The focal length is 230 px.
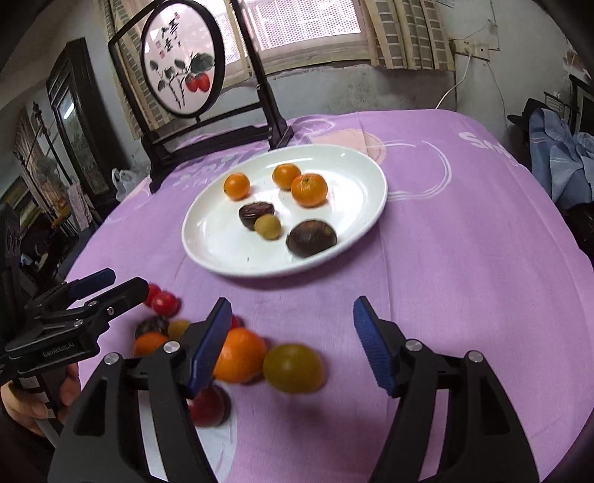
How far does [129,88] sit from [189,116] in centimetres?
20.6

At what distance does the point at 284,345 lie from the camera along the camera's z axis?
0.139m

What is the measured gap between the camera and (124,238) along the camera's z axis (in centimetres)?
35.8

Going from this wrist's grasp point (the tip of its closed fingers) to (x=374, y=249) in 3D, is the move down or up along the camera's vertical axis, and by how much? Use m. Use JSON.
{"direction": "up", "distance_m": 0.030}

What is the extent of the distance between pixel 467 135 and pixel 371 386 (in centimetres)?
42.6

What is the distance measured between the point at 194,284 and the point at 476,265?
0.942ft

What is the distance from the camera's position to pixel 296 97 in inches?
34.76

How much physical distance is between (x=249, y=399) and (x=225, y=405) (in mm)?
21

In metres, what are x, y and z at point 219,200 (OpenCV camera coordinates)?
(-0.112, -0.063, 0.326)

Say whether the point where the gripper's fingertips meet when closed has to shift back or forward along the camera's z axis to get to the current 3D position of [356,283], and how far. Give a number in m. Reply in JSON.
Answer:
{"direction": "forward", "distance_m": 0.061}

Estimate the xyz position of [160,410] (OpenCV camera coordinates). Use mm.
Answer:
(-38, 47, 43)

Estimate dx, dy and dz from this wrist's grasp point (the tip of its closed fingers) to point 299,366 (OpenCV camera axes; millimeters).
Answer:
(2, 39, -5)

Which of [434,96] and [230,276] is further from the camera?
[434,96]

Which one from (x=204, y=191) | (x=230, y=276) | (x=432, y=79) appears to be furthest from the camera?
(x=432, y=79)

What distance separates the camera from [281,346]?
0.452 ft

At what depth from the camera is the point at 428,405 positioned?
45mm

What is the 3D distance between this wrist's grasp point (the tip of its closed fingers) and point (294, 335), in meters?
0.057

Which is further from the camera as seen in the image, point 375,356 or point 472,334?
point 472,334

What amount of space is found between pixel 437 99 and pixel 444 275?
0.993m

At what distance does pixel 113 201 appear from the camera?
126.0 cm

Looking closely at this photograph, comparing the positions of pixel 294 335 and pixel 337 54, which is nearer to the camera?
pixel 294 335

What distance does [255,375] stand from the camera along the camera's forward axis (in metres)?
0.137

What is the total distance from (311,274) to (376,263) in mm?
60

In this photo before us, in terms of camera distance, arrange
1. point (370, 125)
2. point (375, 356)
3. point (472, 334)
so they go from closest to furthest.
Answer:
point (375, 356)
point (472, 334)
point (370, 125)

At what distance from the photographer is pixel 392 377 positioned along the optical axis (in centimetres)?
6.4

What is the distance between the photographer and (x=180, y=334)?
0.563ft

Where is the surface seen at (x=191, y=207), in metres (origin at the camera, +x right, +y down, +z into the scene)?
(-0.144, -0.050, 0.294)
